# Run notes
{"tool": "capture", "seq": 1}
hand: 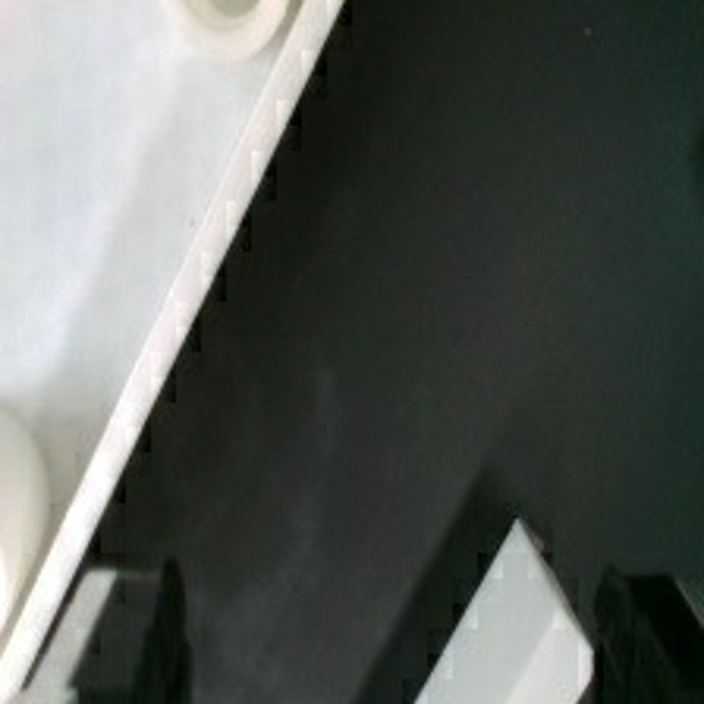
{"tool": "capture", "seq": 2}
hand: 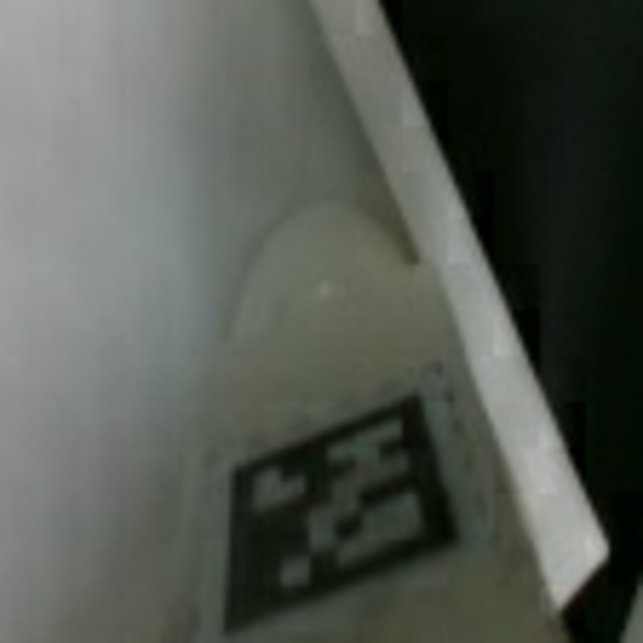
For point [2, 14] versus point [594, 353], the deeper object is point [594, 353].
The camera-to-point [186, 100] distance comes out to 4.7 inches.
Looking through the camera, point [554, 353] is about 5.6 inches away.
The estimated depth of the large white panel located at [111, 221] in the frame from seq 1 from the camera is 5.4 inches.
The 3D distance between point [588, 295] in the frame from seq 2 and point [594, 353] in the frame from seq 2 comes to 0.2 inches.
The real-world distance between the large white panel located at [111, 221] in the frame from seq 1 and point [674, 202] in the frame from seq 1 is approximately 6.9 inches.
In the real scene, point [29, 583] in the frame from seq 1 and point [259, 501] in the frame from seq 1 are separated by 2.6 inches, point to point.
